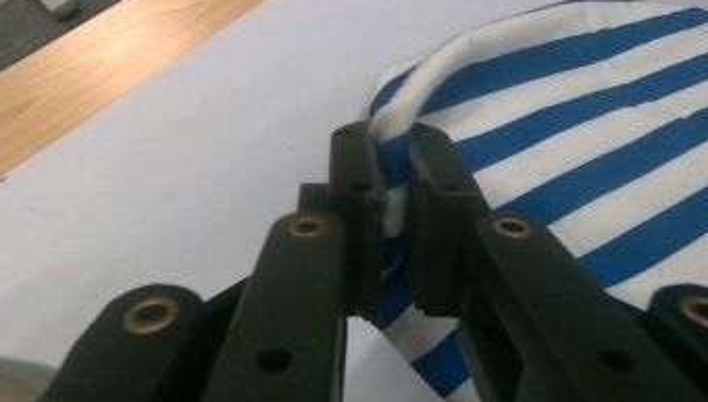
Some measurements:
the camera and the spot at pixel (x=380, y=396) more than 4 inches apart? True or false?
True.
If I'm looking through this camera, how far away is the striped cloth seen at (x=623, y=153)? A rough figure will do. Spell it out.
Five inches.
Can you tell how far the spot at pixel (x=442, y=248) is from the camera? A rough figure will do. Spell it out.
Three inches.
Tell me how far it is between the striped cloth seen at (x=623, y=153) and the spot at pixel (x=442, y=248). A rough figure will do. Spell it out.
Three inches.
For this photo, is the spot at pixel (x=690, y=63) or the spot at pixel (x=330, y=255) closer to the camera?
The spot at pixel (x=330, y=255).
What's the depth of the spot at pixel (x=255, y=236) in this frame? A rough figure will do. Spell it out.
Nine inches.
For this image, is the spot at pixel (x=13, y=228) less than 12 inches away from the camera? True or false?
True.
